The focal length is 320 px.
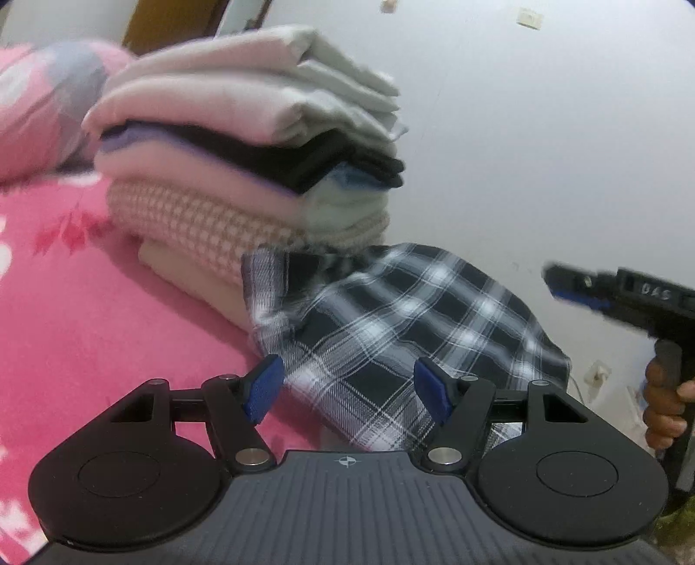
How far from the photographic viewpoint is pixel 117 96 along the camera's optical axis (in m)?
0.22

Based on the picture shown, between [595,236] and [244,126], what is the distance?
114.6 cm

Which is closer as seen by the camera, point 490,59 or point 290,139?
point 290,139

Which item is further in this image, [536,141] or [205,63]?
[536,141]

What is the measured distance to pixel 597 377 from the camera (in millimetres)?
913

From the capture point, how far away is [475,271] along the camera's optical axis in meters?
0.32

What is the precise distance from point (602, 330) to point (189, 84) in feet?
4.21

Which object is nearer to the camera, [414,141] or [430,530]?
[430,530]

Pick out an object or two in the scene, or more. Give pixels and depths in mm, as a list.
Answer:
- folded black-and-white plaid garment (404, 322): 232 mm
- white wall (543, 152): 914 mm
- pink bed cover (87, 313): 199 mm

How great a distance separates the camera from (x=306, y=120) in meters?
0.18

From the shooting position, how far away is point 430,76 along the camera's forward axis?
1.05 m

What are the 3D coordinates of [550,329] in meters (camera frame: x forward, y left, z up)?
(1.011, -0.724, -0.152)

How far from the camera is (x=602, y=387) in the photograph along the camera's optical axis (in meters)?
0.91

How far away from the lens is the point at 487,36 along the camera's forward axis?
888 mm

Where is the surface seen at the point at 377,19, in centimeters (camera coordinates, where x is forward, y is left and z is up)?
(108.4, -12.4, 118.4)

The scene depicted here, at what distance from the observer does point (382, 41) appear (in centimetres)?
110.2

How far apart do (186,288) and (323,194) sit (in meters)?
0.16

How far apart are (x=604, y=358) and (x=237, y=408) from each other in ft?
4.23
